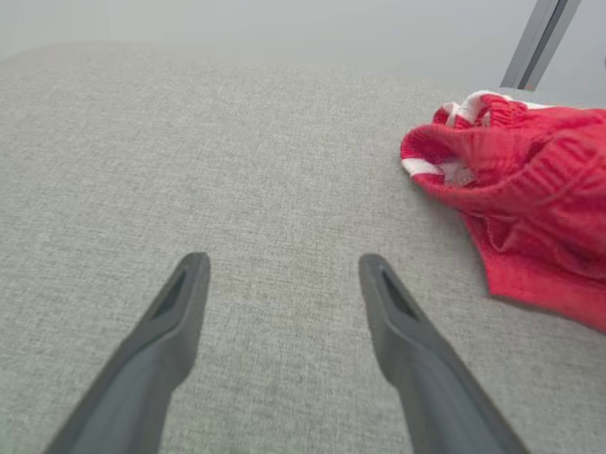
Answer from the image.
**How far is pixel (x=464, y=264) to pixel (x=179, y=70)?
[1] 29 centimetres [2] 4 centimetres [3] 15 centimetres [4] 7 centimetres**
[1]

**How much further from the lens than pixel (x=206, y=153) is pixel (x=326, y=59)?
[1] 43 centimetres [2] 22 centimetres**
[1]

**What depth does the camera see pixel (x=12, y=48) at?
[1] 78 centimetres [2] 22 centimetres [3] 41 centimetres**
[1]

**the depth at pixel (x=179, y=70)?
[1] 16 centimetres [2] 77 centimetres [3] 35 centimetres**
[3]

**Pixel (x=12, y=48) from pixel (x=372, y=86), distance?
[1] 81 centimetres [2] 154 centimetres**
[1]

